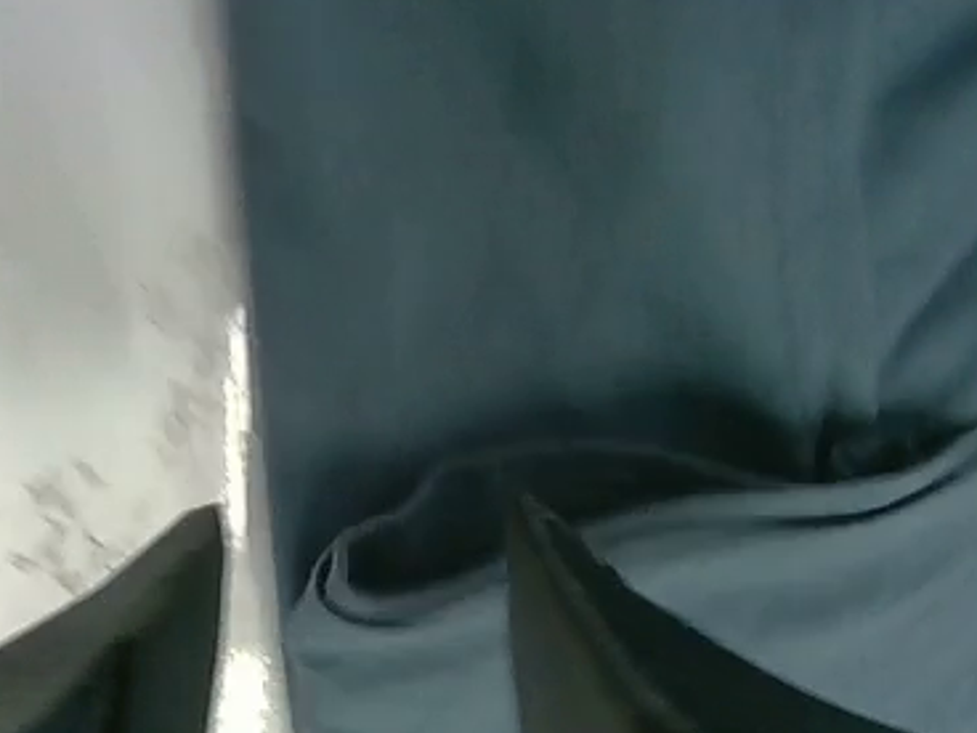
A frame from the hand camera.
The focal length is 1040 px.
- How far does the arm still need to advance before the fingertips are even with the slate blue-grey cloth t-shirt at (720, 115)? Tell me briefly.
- 7 cm forward.
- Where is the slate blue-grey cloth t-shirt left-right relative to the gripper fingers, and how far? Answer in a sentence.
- It's 6 cm to the right.
